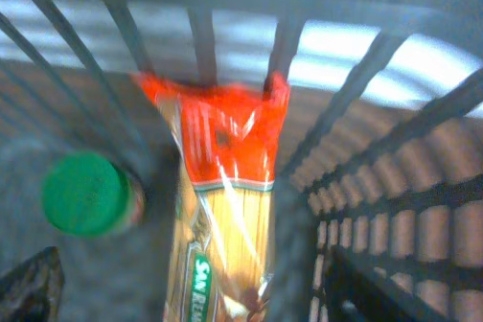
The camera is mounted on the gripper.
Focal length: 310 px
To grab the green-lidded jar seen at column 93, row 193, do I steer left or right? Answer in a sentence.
Aligning the TCP with the green-lidded jar seen at column 93, row 193 requires a shift to the left.
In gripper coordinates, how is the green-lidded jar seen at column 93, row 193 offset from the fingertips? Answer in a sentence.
The fingertips will meet the green-lidded jar seen at column 93, row 193 after a gripper-frame move of 3.1 in to the left, 2.4 in down and 5.2 in forward.
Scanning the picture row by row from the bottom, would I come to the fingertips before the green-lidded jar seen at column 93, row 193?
Yes.
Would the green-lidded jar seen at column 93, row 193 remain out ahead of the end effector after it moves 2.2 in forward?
Yes
